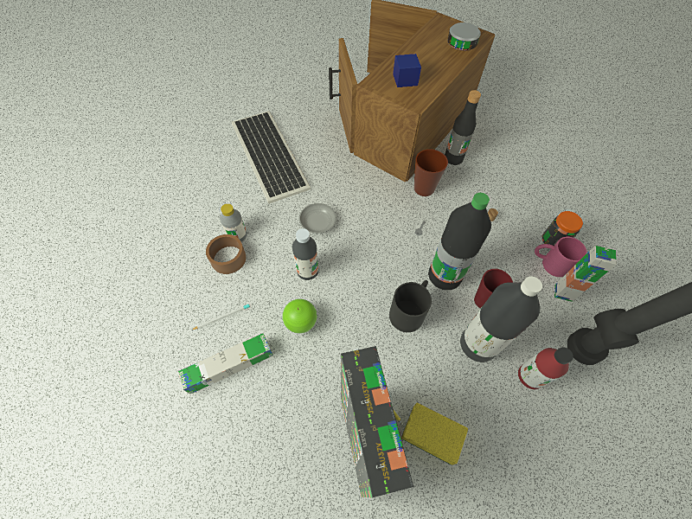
> Judge whether the bottle at pixel (x=545, y=368) lies more than 50 centimetres away from the camera. Format: JSON
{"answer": true}
> From the camera, how far is the sponge at pixel (x=435, y=433) in centimeters? Format: JSON
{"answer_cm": 81.6}
> What's the camera depth reading for the box at pixel (x=372, y=425) in centimeters? Format: JSON
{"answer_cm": 55.7}
> Checking: how far is the bottle at pixel (x=545, y=368) from pixel (x=401, y=265) in centimeters? Format: JSON
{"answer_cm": 40.9}
